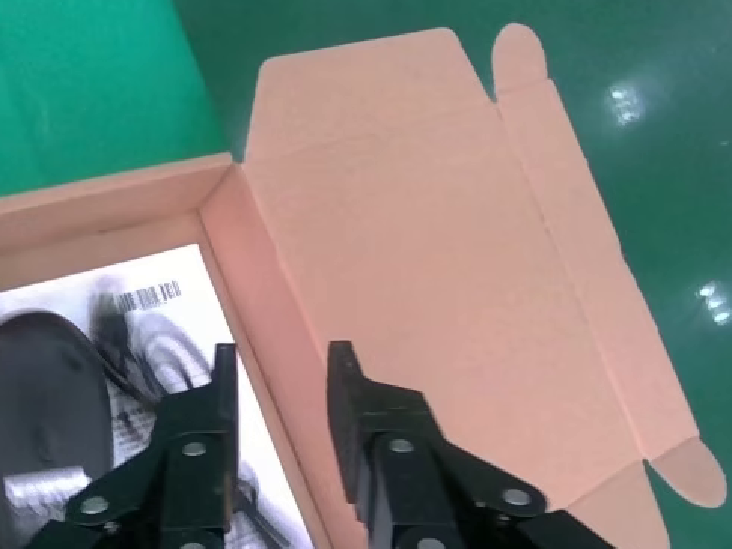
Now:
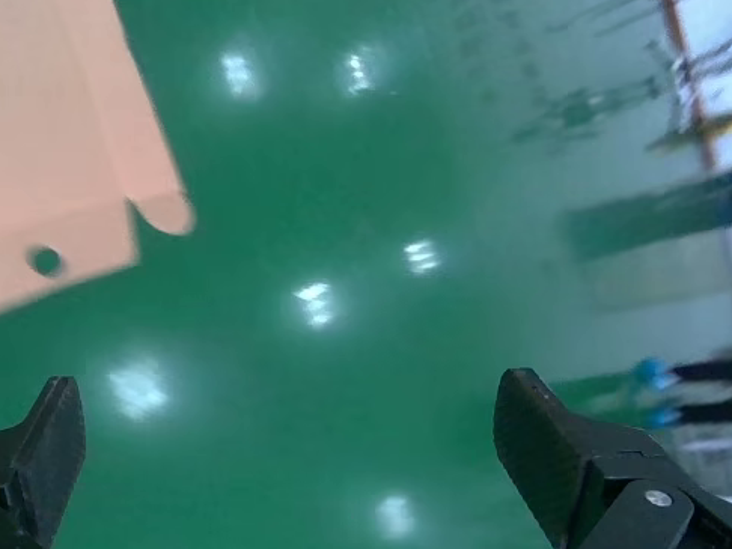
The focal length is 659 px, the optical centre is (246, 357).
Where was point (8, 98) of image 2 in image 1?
[514, 366]
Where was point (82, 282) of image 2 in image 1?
out of view
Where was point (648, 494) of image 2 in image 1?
on the gripper
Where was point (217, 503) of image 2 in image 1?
out of view
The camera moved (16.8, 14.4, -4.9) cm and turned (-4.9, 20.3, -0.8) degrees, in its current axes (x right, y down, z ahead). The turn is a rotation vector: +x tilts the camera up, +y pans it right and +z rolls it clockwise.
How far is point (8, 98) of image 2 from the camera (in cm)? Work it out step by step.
Match in image 1: (514, 366)
Lens distortion: small
Without the rotation = (514, 366) rotated by (4.9, -20.3, 0.8) degrees = (267, 312)
Parallax in x = 267 - 8 = 259 px
Pixels from centre = 267 - 246 = 21 px
Depth = (focal length * move right - pixels from centre * move ahead) / parallax = (659 * 16.8 - 21 * (-4.9)) / 259 = (11071.2 - (-102.9)) / 259 = 11174.1 / 259 = 43.1 cm
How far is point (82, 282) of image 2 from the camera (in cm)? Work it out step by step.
Match in image 1: out of view, so can't triangulate
Estimated depth ≈ 46.5 cm
